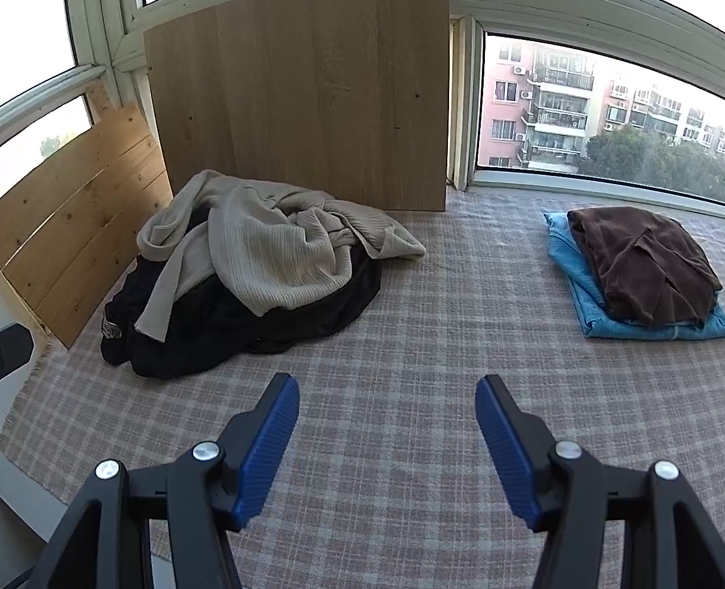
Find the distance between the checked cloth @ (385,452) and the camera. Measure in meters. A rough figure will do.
Maybe 0.33m.
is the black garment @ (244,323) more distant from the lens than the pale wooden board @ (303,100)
No.
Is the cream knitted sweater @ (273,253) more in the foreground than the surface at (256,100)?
Yes.
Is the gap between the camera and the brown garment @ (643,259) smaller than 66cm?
Yes.
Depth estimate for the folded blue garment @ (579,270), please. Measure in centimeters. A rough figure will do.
Approximately 44cm.
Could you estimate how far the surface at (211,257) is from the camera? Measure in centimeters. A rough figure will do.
It's roughly 42cm from the lens.
